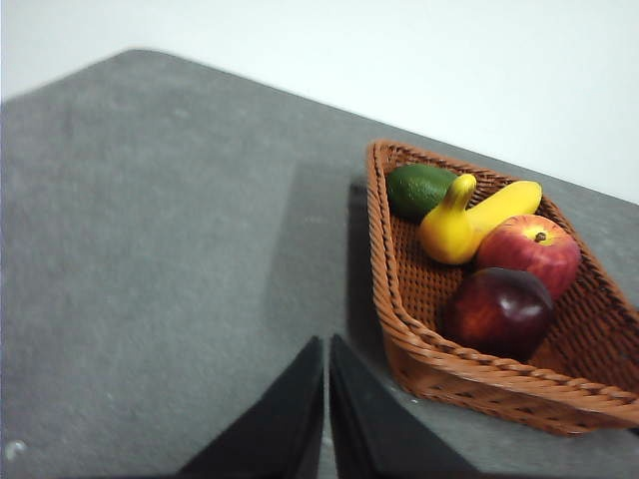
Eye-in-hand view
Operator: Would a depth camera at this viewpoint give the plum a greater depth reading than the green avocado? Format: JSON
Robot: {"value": "no"}
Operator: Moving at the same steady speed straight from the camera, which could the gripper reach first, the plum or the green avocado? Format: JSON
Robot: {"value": "the plum"}
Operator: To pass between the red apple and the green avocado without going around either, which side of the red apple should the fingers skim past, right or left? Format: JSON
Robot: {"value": "left"}
